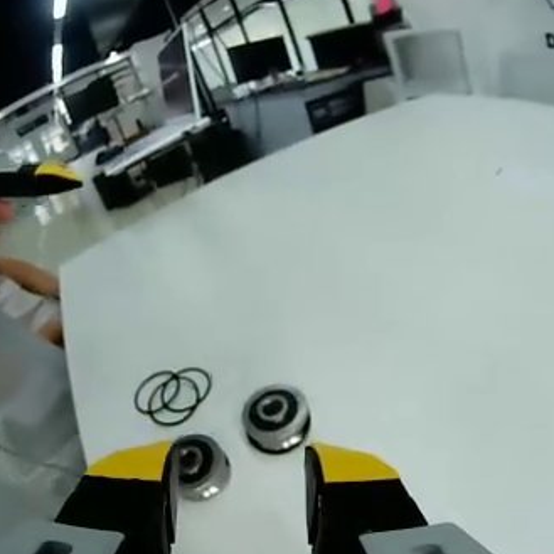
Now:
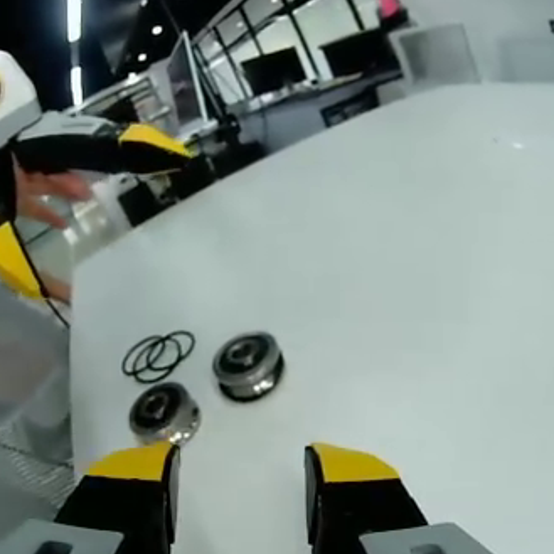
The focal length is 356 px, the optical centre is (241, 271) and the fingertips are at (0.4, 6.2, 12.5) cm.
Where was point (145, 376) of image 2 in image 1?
[163, 417]
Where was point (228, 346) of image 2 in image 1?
[255, 399]
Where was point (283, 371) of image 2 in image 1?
[310, 424]
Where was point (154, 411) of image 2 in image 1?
[187, 466]
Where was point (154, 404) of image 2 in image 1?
[186, 458]
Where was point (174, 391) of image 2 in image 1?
[205, 445]
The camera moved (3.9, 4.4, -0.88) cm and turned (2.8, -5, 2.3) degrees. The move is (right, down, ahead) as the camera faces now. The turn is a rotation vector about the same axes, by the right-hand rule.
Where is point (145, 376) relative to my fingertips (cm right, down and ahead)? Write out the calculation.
Same point in image 1: (163, 417)
Lens distortion: too large to triangulate
Depth by eye ≈ 25.7 cm
Right of the camera ≈ -7.3 cm
Down from the camera ≈ 8.0 cm
From the fingertips = (right, down, depth) - fingertips = (-7.3, 8.0, 25.7) - (0.4, 6.2, 12.5) = (-7.7, 1.8, 13.2) cm
Between the fingers? no
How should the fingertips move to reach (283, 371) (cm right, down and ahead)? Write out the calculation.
Same point in image 1: (310, 424)
Lens distortion: too large to triangulate
Depth by eye ≈ 20.6 cm
Right of the camera ≈ 2.5 cm
Down from the camera ≈ 6.0 cm
From the fingertips = (right, down, depth) - fingertips = (2.5, 6.0, 20.6) - (0.4, 6.2, 12.5) = (2.1, -0.2, 8.1) cm
Between the fingers? no
